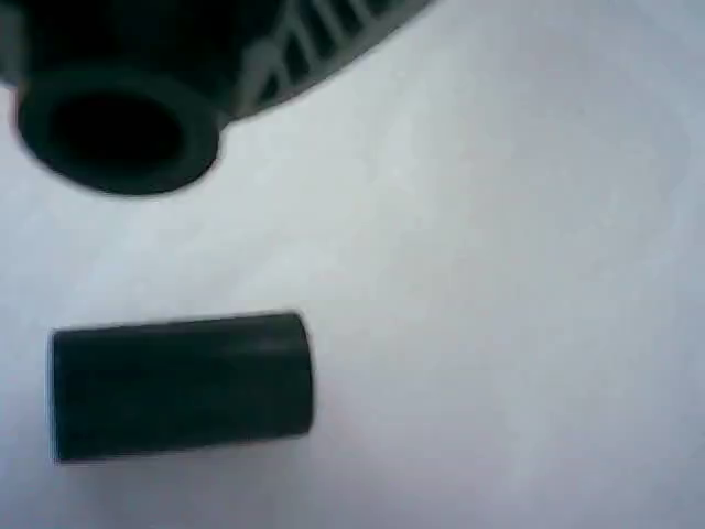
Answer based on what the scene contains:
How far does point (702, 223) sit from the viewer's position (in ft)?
0.624

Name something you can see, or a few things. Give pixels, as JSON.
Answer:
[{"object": "black sleeve", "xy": [111, 126]}]
